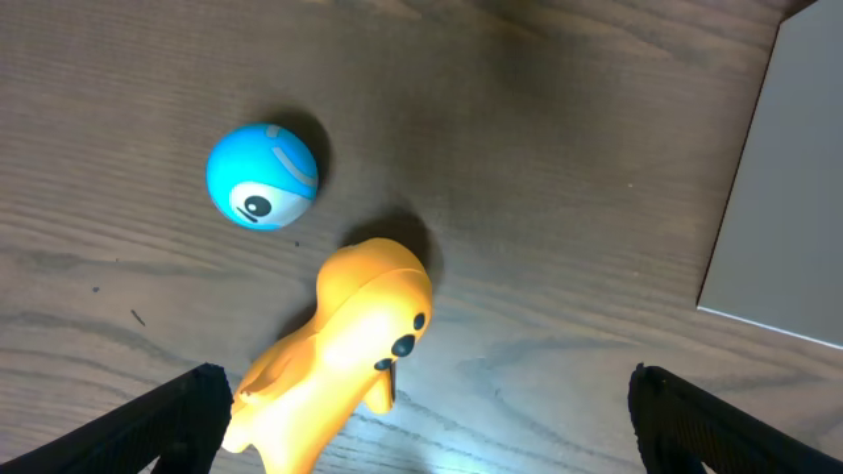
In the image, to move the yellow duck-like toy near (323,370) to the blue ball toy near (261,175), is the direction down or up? up
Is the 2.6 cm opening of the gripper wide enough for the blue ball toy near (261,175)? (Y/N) N
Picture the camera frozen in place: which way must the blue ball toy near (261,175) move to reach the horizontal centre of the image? right
